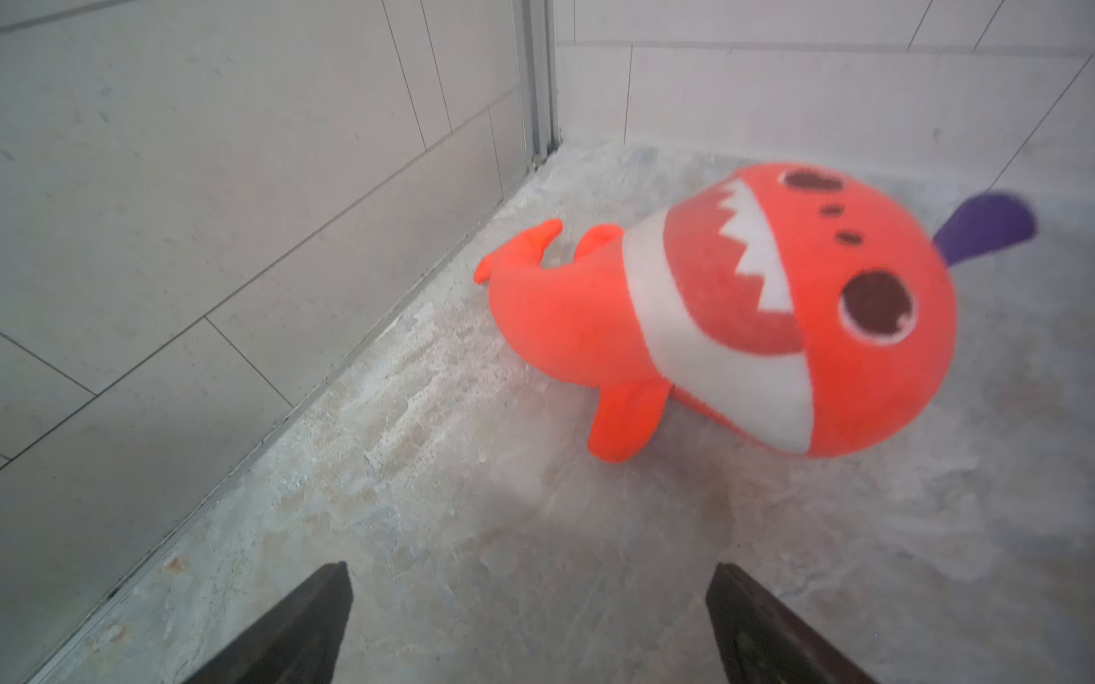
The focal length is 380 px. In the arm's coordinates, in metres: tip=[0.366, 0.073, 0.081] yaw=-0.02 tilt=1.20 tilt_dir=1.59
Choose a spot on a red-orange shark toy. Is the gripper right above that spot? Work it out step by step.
Red-orange shark toy: pixel (770, 305)
Spot straight below the gripper: (552, 628)
Gap right in the image ≈ 0.081 m
Gap up in the image ≈ 0.070 m
Image right, in the arm's axes = (cos(yaw), sin(yaw)) = (cos(-0.02), sin(-0.02)) = (1.000, -0.020)
Image up, in the arm's axes = (-sin(yaw), cos(yaw)) = (0.020, 1.000)
Move = gap right × image right + gap up × image up = 0.081 × (1.000, -0.020) + 0.070 × (0.020, 1.000) = (0.082, 0.068) m
Goal = tip + move = (0.366, 0.073) + (0.082, 0.068) = (0.448, 0.141) m
Length of the move = √(0.082² + 0.068²) = 0.107 m
Lined up (within 0.02 m)? 0.107 ≥ 0.02, so no
